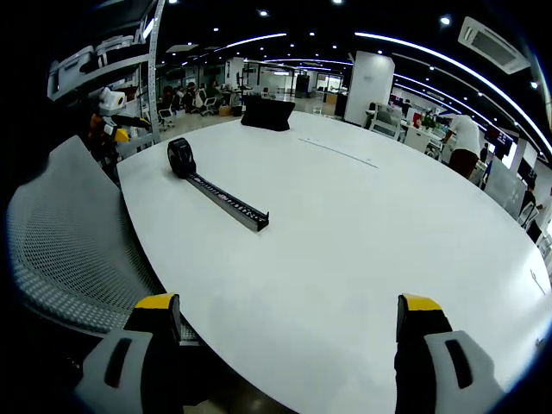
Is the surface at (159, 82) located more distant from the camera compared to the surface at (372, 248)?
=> Yes.
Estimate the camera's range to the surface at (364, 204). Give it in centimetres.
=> ~35.3 centimeters.
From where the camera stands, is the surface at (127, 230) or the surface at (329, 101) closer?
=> The surface at (127, 230).
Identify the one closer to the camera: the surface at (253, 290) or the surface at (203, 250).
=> The surface at (253, 290).
